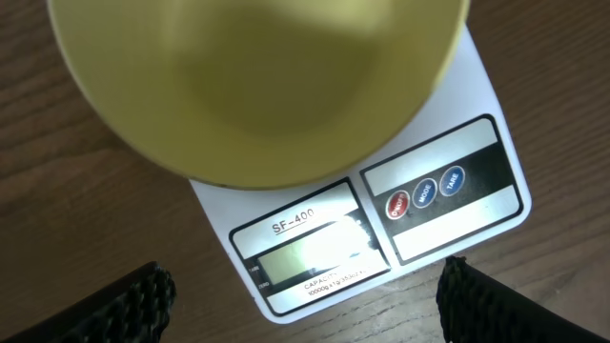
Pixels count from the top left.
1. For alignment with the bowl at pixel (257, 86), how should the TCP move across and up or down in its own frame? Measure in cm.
The sideways and vertical offset from the gripper's axis to the bowl at pixel (257, 86) is 2.1 cm to the left and 4.7 cm up.
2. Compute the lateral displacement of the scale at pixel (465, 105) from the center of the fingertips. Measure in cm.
Centering the tool tip on the scale at pixel (465, 105) calls for a sideways translation of 7.5 cm to the right.
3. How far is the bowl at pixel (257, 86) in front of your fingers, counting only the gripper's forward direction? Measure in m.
The bowl at pixel (257, 86) lies ahead of the gripper tips, along the gripper axis, by 0.064 m.
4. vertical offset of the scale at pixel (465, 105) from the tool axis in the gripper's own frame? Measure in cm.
The TCP, moving up or down in the tool frame to center on the scale at pixel (465, 105), needs to go 3.6 cm up.
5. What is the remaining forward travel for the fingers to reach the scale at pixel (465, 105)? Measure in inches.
Along where the gripper points, the separation between its tips and the scale at pixel (465, 105) is 2.9 in.
